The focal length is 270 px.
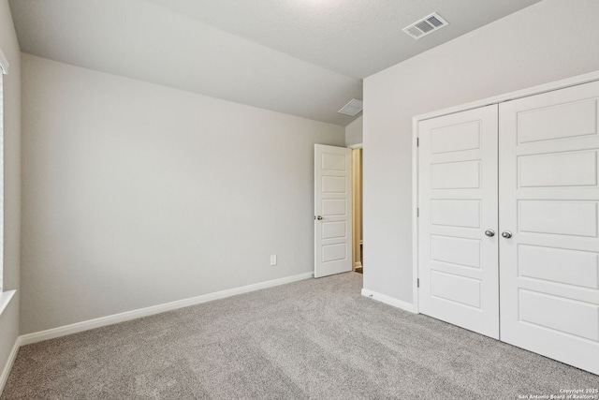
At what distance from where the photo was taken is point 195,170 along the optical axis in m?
3.29

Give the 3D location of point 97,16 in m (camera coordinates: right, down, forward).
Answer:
(-1.62, -1.47, 2.19)

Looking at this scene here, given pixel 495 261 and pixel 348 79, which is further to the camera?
pixel 348 79

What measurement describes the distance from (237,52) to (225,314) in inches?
109

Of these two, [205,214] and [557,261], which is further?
[205,214]

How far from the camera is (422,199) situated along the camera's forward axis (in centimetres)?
290

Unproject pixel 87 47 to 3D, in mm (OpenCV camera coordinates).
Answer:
(-1867, -1344, 2412)

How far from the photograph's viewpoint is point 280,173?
13.3 feet

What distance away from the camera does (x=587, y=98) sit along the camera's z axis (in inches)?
76.1

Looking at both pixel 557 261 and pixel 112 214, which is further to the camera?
pixel 112 214

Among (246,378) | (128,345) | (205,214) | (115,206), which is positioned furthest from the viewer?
(205,214)

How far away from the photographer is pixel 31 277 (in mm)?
2412

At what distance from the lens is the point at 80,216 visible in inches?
103

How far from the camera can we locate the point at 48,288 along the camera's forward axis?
8.15ft

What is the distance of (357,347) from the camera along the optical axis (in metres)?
2.29

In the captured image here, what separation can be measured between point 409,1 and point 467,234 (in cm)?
206

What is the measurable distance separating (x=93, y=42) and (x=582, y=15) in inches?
152

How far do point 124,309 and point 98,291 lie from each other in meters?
0.31

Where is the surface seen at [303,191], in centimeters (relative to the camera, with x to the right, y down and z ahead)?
(7, -13, 432)

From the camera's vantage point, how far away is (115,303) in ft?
9.20

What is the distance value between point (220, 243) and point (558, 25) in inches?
149

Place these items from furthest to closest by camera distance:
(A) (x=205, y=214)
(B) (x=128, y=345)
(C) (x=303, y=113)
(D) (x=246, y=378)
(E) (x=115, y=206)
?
(C) (x=303, y=113) > (A) (x=205, y=214) > (E) (x=115, y=206) > (B) (x=128, y=345) > (D) (x=246, y=378)

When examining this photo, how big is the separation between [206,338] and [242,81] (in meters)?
2.76
